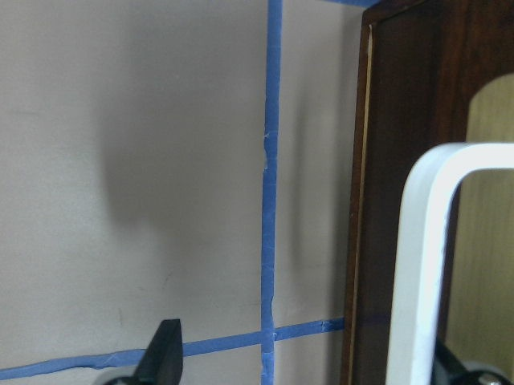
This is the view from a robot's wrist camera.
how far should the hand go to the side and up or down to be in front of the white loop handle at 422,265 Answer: right 2in, up 1in
